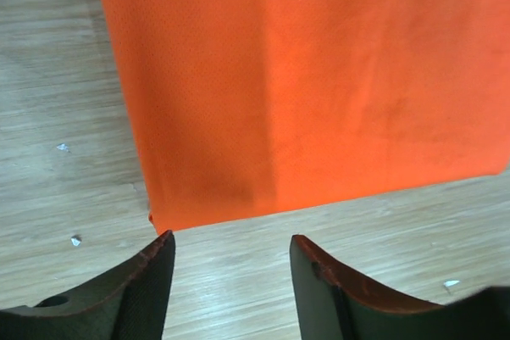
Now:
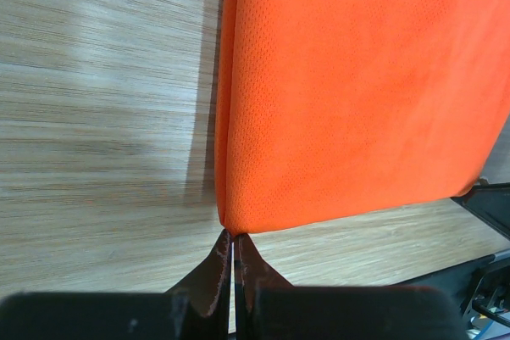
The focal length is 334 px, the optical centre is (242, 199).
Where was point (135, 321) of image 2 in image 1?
on the gripper
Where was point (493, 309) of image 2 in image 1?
out of view
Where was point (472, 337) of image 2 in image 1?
on the gripper
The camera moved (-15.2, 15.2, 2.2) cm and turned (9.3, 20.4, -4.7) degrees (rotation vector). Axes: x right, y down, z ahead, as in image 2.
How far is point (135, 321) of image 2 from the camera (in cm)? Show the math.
Same point in image 1: it moves with the camera, so can't triangulate
Depth ≈ 3.2 cm
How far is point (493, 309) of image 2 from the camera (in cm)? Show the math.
Same point in image 1: out of view, so can't triangulate
Depth ≈ 41.9 cm
